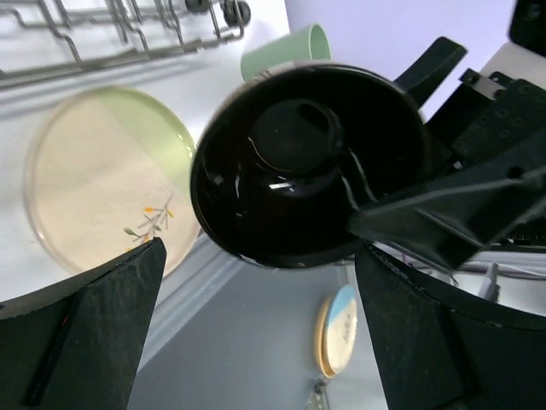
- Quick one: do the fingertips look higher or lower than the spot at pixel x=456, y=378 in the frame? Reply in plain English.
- In the frame, the fingertips appear higher than the spot at pixel x=456, y=378.
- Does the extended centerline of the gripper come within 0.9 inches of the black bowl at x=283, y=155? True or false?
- true
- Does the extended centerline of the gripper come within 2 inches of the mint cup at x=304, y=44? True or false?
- false
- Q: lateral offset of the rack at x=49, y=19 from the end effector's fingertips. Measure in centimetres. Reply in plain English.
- Seen from the wrist camera, the rack at x=49, y=19 is offset from the fingertips by 19.2 centimetres left.
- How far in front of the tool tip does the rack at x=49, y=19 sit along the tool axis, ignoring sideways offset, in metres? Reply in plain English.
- The fingertips would draw level with the rack at x=49, y=19 after a forward move of 0.227 metres.
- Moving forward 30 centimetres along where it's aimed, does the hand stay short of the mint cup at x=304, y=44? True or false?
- true
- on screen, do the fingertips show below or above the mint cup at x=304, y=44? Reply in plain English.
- In the image, the fingertips are below the mint cup at x=304, y=44.
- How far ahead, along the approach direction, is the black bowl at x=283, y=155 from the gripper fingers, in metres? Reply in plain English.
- The axial distance from the jaws to the black bowl at x=283, y=155 is 0.058 metres.
